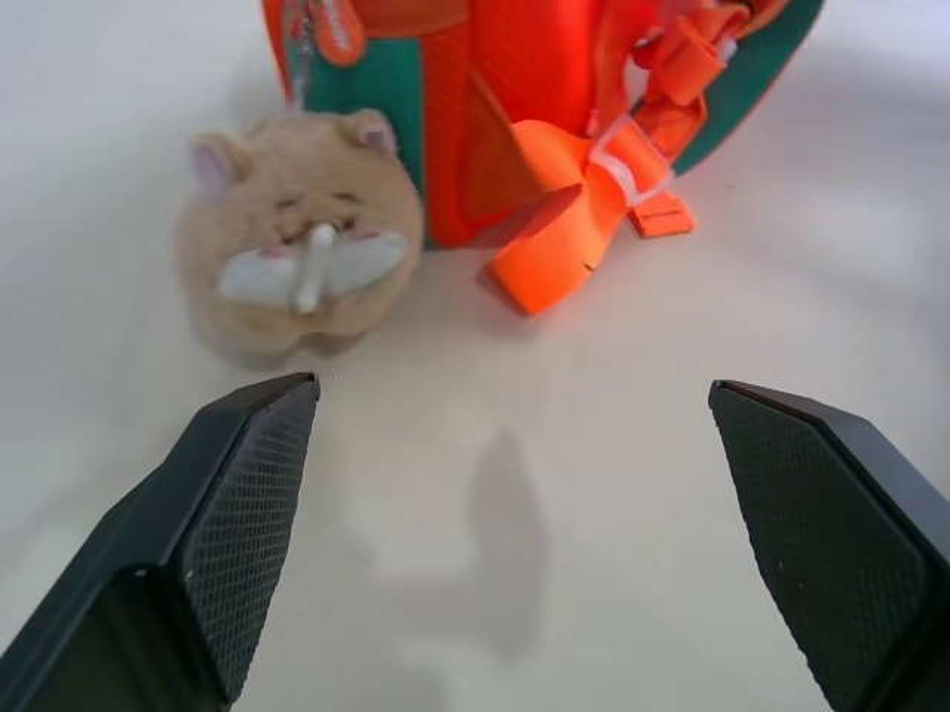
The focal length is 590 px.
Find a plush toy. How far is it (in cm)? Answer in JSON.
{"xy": [302, 244], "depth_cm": 16.6}
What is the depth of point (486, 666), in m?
0.161
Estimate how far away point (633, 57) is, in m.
0.210
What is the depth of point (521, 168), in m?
0.193
